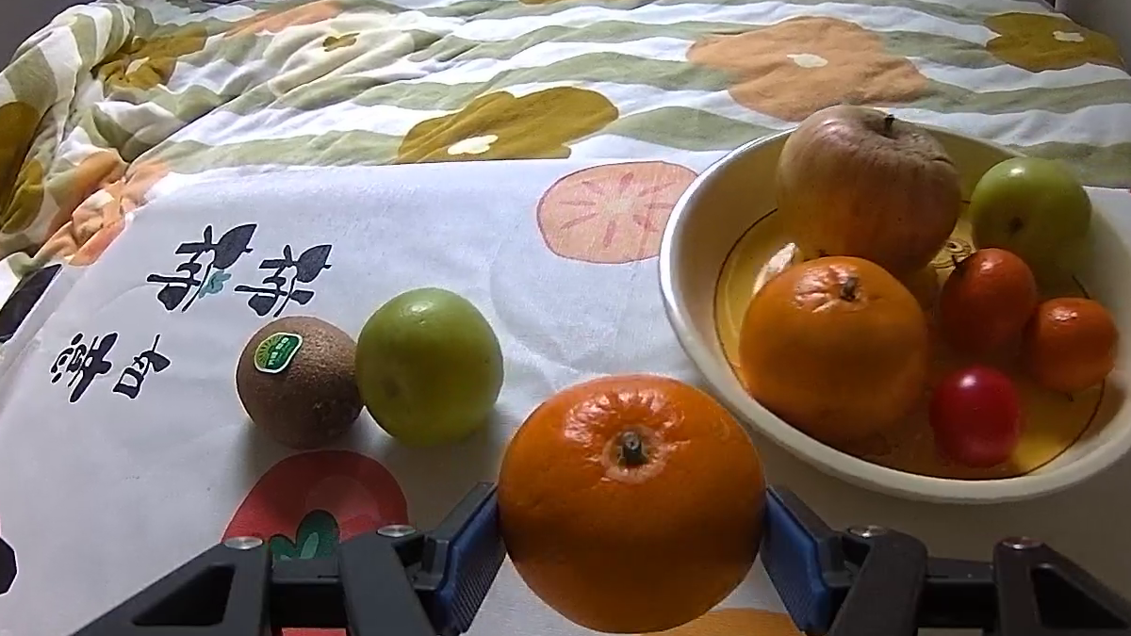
Of the two ends of the x-interval covering the kiwi and the cherry tomato at (975, 404), which, right or left, is set by the cherry tomato at (975, 404)?
a: left
b: right
b

If the photo were cut vertically halfway between the cherry tomato at (975, 404) and the mandarin at (630, 485), would the mandarin at (630, 485) be on the right or left piece?
a: right
b: left
b

If the kiwi is towed to the right on screen, is it being pulled toward the mandarin at (630, 485)?
a: no
b: yes
b

Would a camera move just long enough to touch the mandarin at (630, 485) be too short to touch the kiwi?
a: yes
b: no
a

If this were one lens of a stereo pair, which would show the larger disparity between left and right images: the kiwi or the mandarin at (630, 485)?
a: the kiwi
b: the mandarin
b

In a NumPy image array indexed as img[row, col] with row 0 at the top, is the row index of the kiwi smaller than that of the mandarin at (630, 485)?
a: yes
b: no
a

